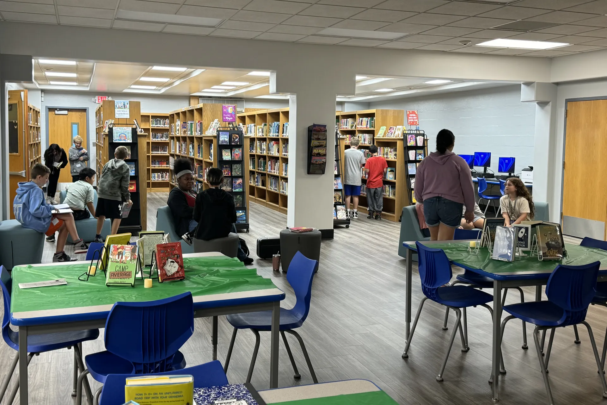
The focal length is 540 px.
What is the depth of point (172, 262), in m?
3.223
